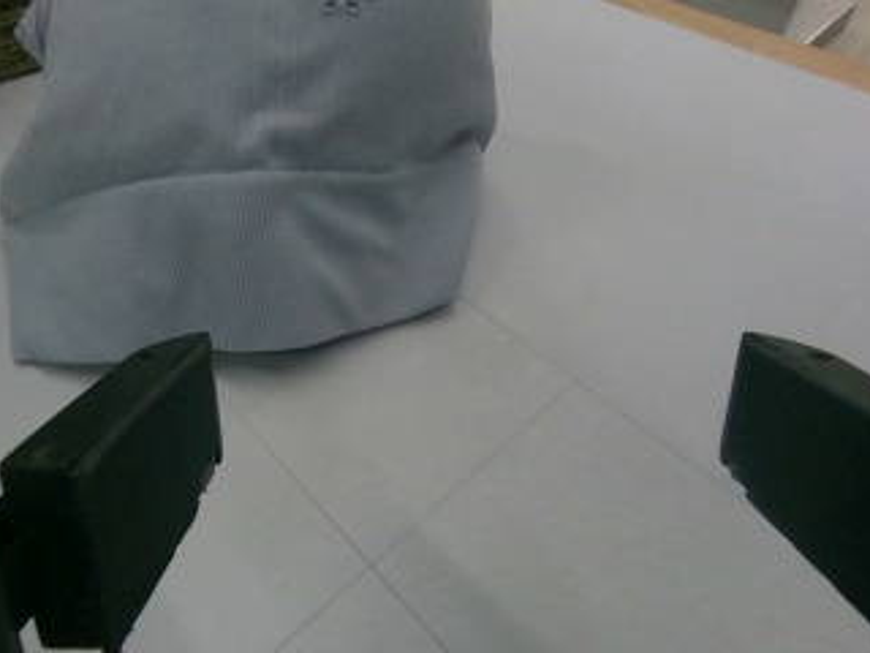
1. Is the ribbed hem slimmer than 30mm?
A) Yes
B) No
B
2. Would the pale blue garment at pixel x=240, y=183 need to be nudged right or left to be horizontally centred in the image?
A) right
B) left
A
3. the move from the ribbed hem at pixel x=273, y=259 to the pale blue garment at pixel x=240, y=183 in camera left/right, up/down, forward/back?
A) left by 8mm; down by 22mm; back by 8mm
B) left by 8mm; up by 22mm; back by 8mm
B
